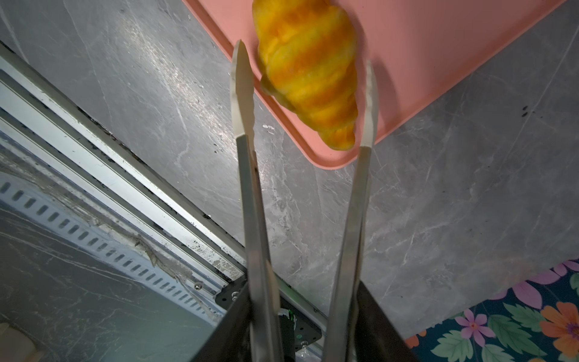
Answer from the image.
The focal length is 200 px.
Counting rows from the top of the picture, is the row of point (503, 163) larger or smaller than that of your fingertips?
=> smaller
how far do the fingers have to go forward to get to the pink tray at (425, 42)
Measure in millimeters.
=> 155 millimeters
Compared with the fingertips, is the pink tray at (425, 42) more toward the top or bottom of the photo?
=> top
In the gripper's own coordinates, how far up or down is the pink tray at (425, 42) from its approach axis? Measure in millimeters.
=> up by 106 millimeters
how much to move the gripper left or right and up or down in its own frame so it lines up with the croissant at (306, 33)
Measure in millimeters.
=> right by 4 millimeters / up by 106 millimeters
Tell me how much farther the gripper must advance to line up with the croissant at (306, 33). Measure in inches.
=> 4.0 inches
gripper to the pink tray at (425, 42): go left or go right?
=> right
